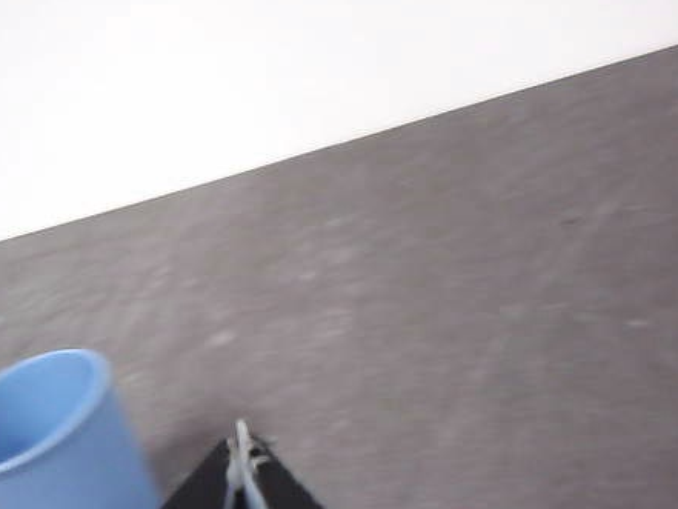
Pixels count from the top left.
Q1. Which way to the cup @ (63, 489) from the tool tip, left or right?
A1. left

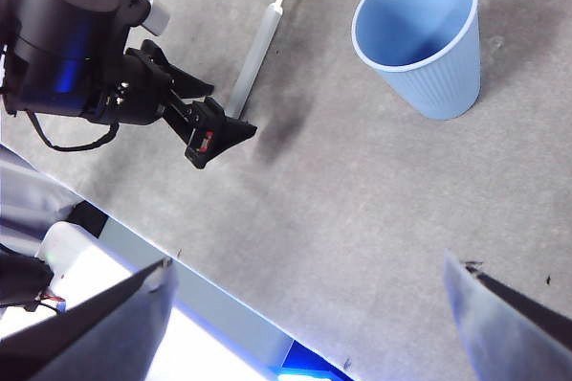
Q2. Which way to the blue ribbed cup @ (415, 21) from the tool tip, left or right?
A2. right

